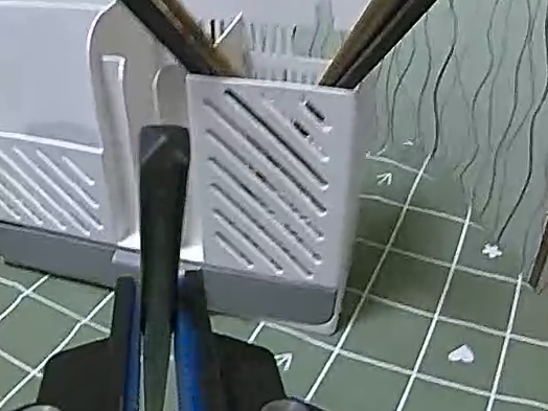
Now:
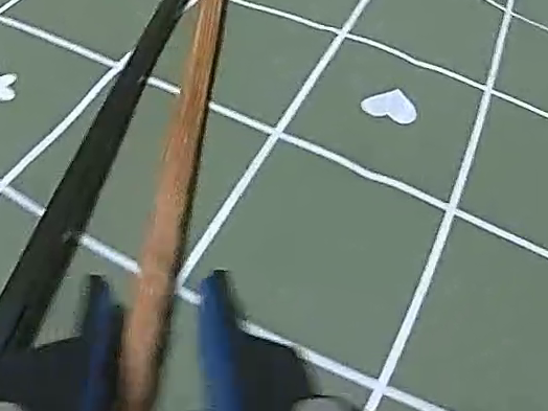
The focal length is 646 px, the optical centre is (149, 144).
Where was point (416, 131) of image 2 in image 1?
out of view
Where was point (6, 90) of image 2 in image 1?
out of view
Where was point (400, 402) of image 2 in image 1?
out of view
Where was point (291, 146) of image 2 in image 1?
out of view
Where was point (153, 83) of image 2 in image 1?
out of view
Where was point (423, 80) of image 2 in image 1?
out of view
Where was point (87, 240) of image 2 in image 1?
out of view
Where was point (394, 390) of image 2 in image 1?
out of view
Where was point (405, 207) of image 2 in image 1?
out of view
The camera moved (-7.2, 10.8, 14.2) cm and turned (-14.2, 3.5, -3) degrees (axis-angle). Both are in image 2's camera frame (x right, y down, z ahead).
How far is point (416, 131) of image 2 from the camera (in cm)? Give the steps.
Same point in image 1: out of view, so can't triangulate
Depth ~ 16.1 cm
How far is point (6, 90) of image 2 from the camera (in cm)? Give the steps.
Same point in image 1: out of view, so can't triangulate
Depth ~ 17.4 cm
